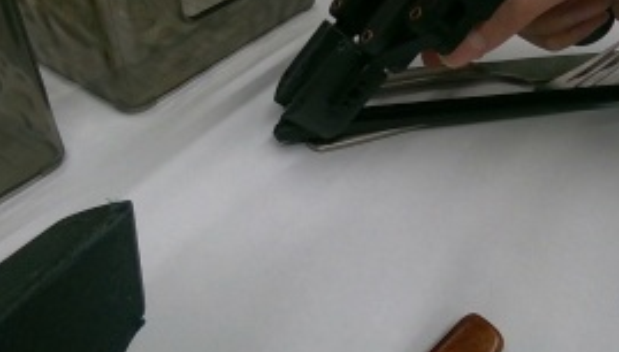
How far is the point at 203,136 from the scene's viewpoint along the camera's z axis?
0.224 m

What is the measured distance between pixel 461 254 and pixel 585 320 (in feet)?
0.158

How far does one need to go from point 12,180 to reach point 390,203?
143 millimetres

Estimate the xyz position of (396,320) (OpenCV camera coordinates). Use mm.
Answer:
(29, 49, 165)

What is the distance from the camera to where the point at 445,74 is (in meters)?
0.265

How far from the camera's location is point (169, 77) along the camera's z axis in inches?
9.21

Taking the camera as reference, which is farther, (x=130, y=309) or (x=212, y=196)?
(x=212, y=196)

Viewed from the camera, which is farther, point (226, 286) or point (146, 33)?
point (146, 33)

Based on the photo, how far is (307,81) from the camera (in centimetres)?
20.2

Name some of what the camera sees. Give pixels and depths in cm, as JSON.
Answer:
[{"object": "black chopstick", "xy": [528, 104], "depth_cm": 24.8}]

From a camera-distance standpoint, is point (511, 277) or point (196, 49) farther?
point (196, 49)

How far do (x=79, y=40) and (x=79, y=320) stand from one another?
177 mm

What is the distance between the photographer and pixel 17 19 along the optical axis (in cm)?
16.5

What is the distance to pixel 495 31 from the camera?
18.0 cm

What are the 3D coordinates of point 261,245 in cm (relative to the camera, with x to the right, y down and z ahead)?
(-1.7, 2.5, 18.4)

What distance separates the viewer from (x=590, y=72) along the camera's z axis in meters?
0.281

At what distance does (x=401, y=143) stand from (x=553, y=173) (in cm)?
7.1

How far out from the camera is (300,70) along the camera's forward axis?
0.694 ft
